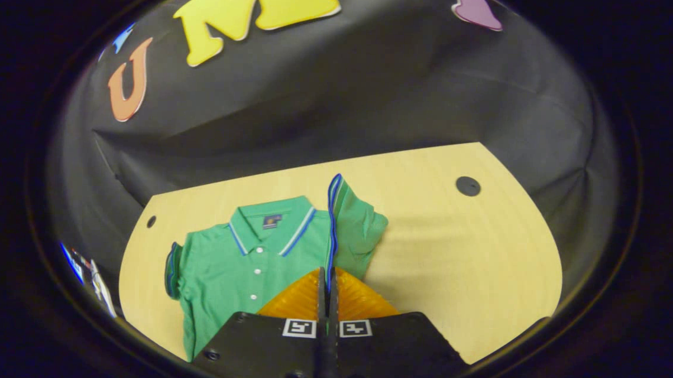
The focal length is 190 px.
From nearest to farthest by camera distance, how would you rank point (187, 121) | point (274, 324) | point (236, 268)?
1. point (274, 324)
2. point (236, 268)
3. point (187, 121)

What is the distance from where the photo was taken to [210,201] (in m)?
0.39

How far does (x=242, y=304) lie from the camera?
194mm

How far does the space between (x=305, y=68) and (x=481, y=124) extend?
1.388 feet

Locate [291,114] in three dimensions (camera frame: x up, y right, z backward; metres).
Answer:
(0.177, -0.093, -0.359)

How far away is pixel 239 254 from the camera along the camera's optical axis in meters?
0.26

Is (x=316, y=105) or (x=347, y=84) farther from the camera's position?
(x=316, y=105)

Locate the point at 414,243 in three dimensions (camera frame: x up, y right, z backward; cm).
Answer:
(-8.9, 11.2, -24.5)

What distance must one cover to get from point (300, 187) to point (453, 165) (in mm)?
326

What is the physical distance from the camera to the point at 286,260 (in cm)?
24.5

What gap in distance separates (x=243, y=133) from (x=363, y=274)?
0.41 meters

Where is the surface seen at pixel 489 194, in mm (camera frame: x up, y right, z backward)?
(-13, 289, -272)

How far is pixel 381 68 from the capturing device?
0.898ft

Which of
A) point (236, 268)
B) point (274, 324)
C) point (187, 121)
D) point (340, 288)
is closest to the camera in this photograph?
point (274, 324)

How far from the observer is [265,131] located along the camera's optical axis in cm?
39.2

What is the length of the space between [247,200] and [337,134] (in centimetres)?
25.5

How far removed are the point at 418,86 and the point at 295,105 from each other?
0.25 metres

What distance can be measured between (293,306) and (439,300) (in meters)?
0.20

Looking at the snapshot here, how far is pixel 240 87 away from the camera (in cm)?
29.5

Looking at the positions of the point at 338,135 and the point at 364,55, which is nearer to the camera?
the point at 364,55

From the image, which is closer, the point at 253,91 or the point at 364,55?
the point at 364,55

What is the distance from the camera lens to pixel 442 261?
8.41 inches

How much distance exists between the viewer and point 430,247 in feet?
0.77
